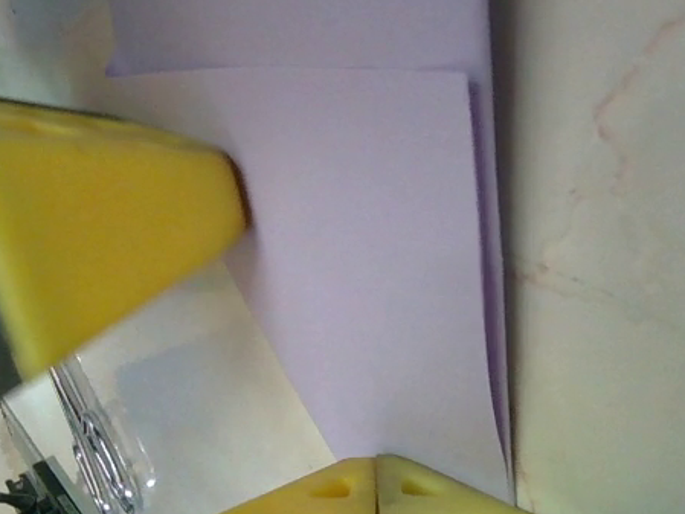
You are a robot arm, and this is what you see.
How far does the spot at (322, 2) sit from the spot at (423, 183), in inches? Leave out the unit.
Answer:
1.0
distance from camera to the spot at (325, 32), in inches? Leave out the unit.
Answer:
2.9
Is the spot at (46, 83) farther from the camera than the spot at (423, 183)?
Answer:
Yep.
